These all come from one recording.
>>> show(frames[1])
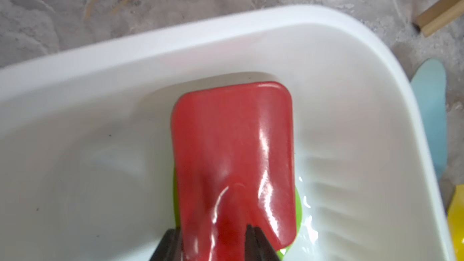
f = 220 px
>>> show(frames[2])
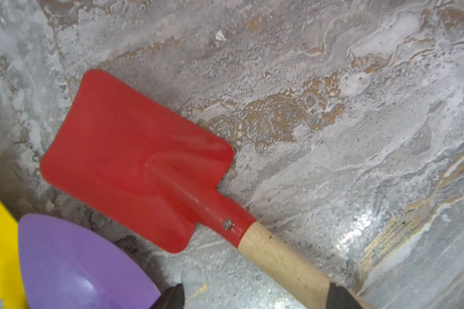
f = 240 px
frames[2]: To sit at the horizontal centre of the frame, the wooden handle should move left.
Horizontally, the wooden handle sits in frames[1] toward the right.
